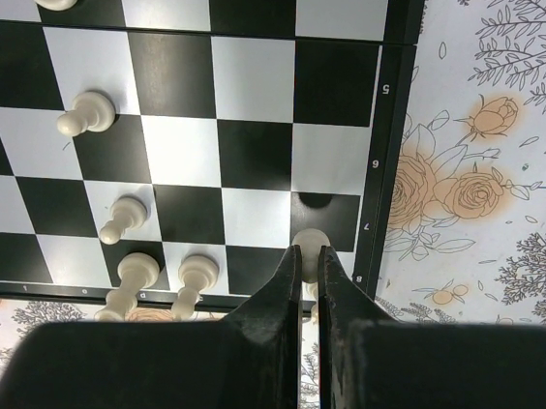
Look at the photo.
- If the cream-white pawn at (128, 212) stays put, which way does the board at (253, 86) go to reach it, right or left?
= left
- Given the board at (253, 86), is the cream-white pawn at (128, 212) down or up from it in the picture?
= down
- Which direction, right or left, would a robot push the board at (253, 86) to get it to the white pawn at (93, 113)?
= left
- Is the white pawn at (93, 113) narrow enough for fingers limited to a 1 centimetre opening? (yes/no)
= No
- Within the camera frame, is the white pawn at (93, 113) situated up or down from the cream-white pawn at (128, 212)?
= up
